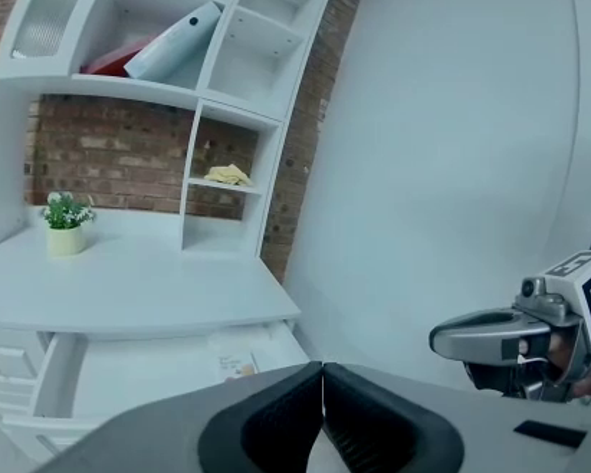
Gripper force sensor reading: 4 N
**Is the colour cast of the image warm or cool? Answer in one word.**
Cool

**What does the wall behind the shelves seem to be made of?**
It seems to be made of bricks.

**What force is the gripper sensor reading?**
4 N

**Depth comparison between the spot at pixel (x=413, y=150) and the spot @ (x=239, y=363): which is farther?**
the spot at pixel (x=413, y=150)

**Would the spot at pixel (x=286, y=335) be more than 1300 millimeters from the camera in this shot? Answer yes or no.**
no

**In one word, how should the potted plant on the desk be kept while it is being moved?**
Upright

